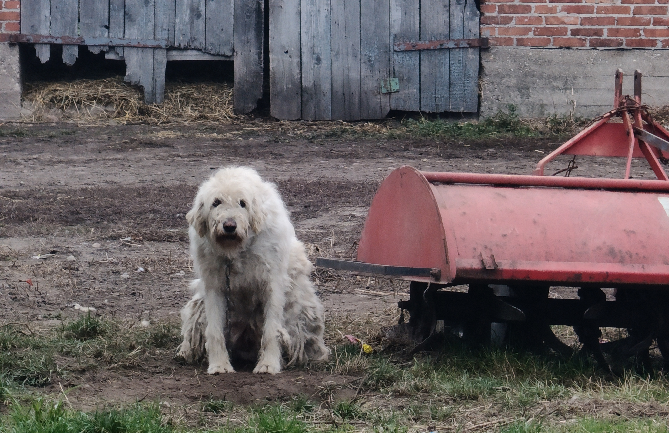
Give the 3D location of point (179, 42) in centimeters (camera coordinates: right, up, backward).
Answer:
(-234, 262, -2206)

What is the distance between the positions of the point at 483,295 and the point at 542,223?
0.87 m

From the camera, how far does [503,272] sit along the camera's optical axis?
702 cm

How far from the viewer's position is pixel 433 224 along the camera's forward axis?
7414 millimetres

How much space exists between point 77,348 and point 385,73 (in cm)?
1429

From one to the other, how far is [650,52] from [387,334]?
1302cm

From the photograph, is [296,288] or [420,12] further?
[420,12]

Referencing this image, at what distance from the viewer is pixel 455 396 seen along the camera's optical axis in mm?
6977

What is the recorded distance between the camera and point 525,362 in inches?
308

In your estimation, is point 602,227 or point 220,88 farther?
point 220,88

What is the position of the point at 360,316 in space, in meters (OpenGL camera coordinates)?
(0.19, -0.70, -10.31)

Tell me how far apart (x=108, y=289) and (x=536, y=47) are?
37.2 feet

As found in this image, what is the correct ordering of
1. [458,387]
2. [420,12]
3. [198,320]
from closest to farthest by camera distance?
[458,387] → [198,320] → [420,12]

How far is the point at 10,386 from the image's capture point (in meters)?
6.98

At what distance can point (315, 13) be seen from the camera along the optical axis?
22.0m

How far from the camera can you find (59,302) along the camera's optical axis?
10.5m

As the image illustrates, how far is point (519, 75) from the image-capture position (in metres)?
21.3

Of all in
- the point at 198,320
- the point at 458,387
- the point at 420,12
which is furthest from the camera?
the point at 420,12

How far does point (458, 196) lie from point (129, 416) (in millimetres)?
2262

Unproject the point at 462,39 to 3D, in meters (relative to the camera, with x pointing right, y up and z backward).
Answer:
(1.89, 2.60, -21.50)

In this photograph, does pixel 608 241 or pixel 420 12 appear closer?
pixel 608 241

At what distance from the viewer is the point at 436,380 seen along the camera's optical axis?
7.34 m

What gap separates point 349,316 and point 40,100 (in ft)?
40.4
